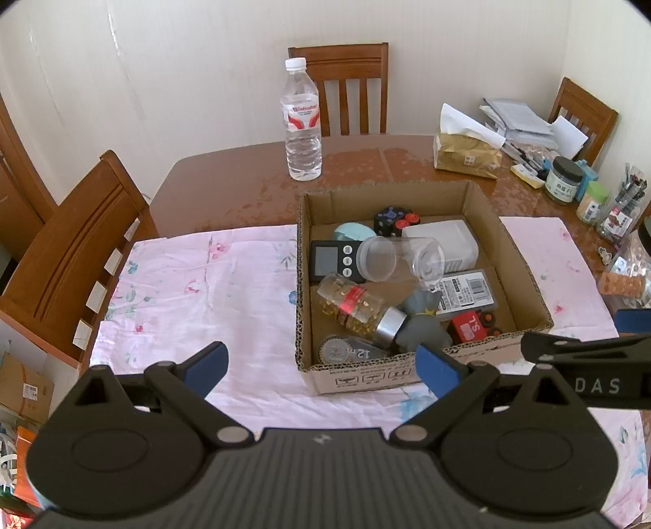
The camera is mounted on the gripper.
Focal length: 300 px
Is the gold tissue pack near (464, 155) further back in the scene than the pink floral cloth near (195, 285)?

Yes

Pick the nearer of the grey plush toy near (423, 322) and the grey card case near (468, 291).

The grey plush toy

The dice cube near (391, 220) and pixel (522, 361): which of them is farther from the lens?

The dice cube near (391, 220)

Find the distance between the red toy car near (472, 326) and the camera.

0.280 m

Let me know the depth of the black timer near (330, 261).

0.359 m

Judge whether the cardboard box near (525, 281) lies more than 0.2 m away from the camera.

Yes

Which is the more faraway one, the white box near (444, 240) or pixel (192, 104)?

Pixel (192, 104)

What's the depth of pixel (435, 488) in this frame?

0.041 m

